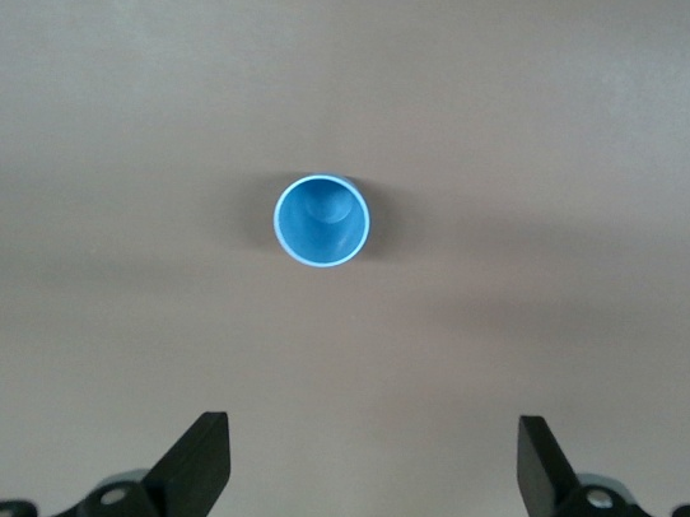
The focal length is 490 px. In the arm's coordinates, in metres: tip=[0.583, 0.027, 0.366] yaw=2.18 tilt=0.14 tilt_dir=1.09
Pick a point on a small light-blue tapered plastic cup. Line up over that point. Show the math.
Small light-blue tapered plastic cup: pixel (321, 212)
Going straight down, the gripper lands at: (374, 221)
Error right in the picture ≈ -0.054 m
Error up in the picture ≈ 0.011 m
Picture right, in the arm's axes = (cos(yaw), sin(yaw)) = (cos(2.18), sin(2.18)) = (-0.572, 0.820)
Picture up, in the arm's axes = (-sin(yaw), cos(yaw)) = (-0.820, -0.572)
Move = error right · picture right + error up · picture up = -0.054 · (-0.572, 0.820) + 0.011 · (-0.820, -0.572) = (0.022, -0.051) m
Goal = tip + move = (0.583, 0.027) + (0.022, -0.051) = (0.605, -0.024) m
Distance to move = √(0.022² + (-0.051)²) = 0.056 m
Already lined up (within 0.02 m)? 0.056 ≥ 0.02, so no
